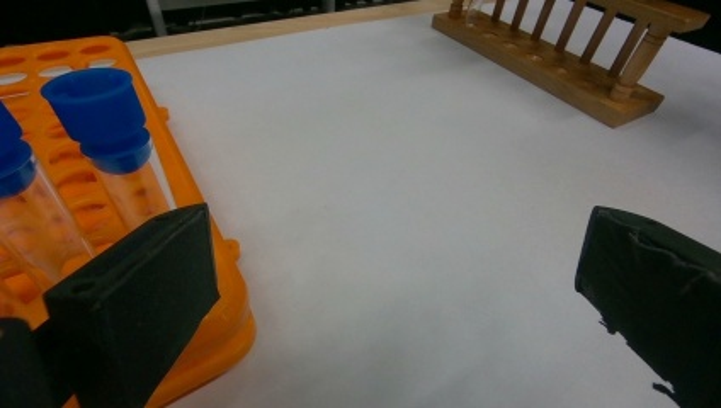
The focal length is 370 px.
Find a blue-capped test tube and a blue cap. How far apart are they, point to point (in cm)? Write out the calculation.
Blue-capped test tube: pixel (38, 228), depth ≈ 8.0 cm
Blue cap: pixel (90, 96), depth ≈ 7.9 cm
Difference in the image plane ≈ 3.1 cm
Depth difference = 8.0 − 7.9 = 0.1 cm
Distance = √(difference in the image plane² + depth difference²) = √(3.1² + 0.1²) = 3.1 cm
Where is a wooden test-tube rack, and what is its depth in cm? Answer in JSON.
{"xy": [602, 89], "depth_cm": 32.4}
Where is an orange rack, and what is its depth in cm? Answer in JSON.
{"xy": [31, 63], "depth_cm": 21.8}
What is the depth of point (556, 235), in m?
0.21
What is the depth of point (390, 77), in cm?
34.0
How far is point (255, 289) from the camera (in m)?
0.17
